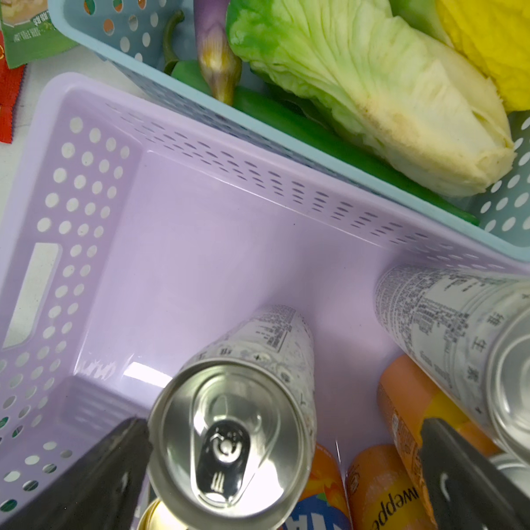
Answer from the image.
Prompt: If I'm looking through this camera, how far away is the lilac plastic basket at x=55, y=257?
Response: 0.202 meters

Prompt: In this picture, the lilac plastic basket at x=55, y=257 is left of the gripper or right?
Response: left

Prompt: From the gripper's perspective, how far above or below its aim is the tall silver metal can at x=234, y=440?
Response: down: 0.001 meters

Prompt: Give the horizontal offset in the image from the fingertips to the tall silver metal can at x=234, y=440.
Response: left: 0.017 meters

